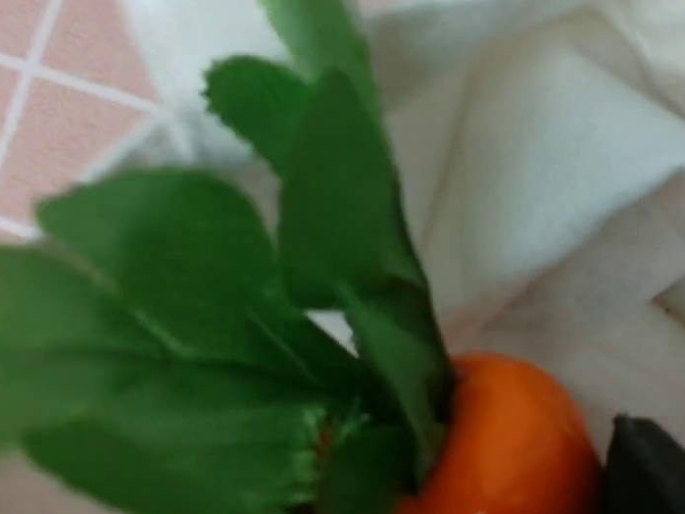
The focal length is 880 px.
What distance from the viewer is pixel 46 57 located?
0.238 m

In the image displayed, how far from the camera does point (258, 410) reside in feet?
0.335

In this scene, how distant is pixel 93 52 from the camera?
23.7 cm

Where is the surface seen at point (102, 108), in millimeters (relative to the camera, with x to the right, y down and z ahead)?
(-61, -38, 235)

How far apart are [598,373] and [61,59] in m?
0.156

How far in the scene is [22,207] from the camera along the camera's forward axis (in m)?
0.234

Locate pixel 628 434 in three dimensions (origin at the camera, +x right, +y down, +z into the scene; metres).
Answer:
(0.034, 0.021, 0.104)

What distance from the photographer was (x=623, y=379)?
0.198m

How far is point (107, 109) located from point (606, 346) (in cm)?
13.8

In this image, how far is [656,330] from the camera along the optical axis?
0.194 metres

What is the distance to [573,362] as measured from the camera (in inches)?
7.86

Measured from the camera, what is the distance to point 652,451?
3.87 inches

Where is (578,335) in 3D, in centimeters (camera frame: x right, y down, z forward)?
(5.4, 1.8, 19.9)

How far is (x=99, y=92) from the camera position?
23.6 cm
